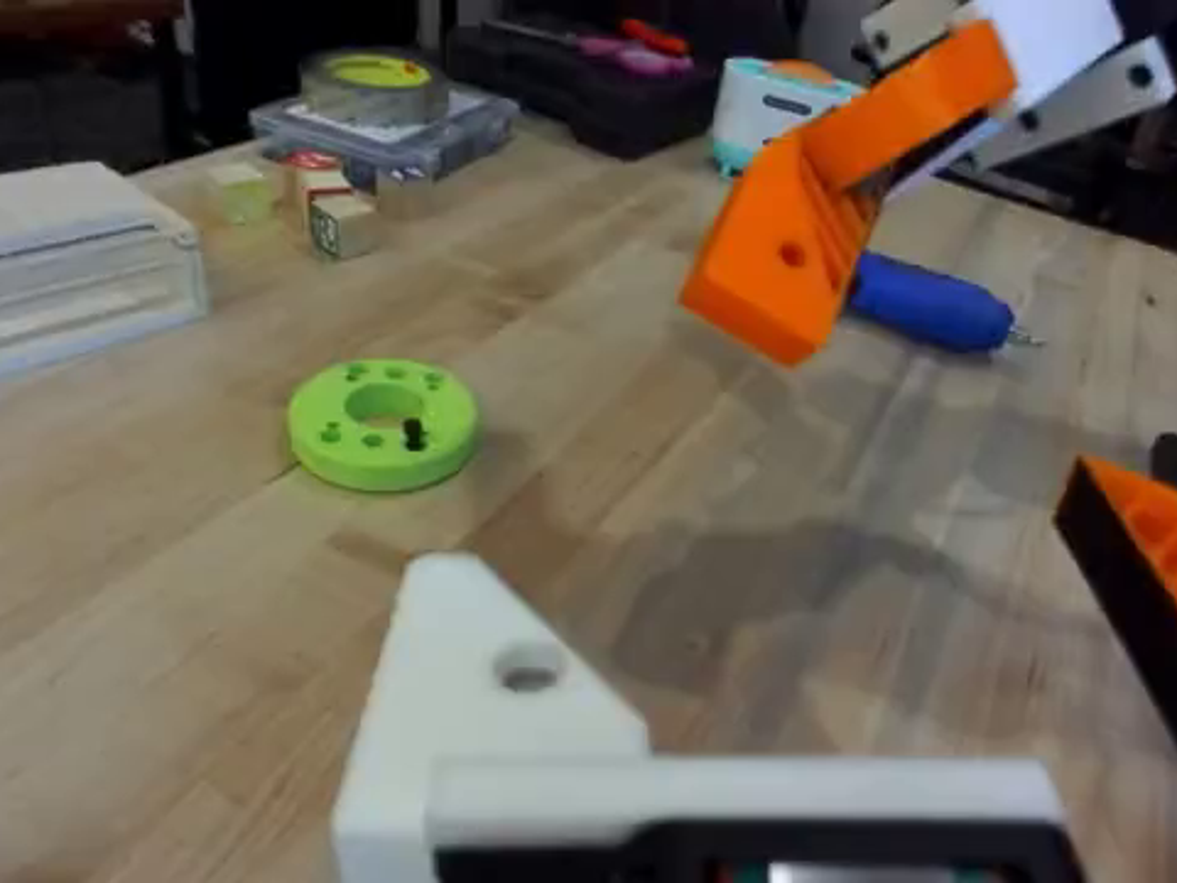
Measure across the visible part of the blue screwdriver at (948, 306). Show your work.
Actual size ~ 4.3 cm
Edges: (937, 344), (956, 281)
Size in the image = sqrt((956 - 937)**2 + (344 - 281)**2) = 66 px
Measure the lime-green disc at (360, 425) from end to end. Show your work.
Actual size ~ 8.6 cm
Edges: (288, 425), (476, 425)
Size in the image = 476 - 288 = 188 px
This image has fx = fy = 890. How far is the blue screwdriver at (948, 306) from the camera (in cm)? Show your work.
Depth = focal length * actual size / size in the image = 890 * 4.3 / 66 = 58.0 cm
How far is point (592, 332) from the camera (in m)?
0.558
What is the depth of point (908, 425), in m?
0.531
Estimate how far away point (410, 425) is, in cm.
41.3
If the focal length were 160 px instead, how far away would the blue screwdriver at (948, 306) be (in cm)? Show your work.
Depth = focal length * actual size / size in the image = 160 * 4.3 / 66 = 10.4 cm
